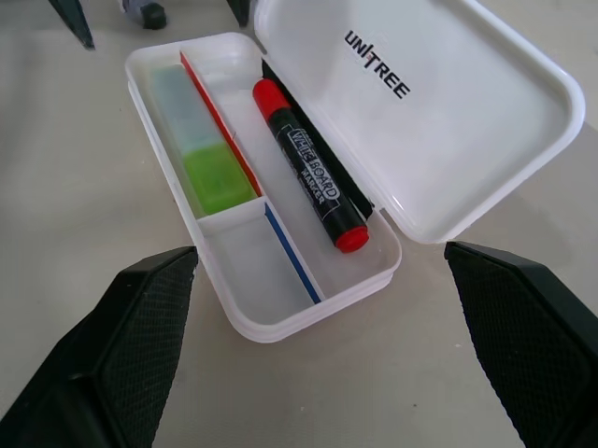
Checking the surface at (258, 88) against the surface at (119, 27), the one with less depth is the surface at (258, 88).
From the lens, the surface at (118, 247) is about 6.6 inches away.
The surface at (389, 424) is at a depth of 5.3 inches.
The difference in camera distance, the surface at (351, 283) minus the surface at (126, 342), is 4.0 inches.
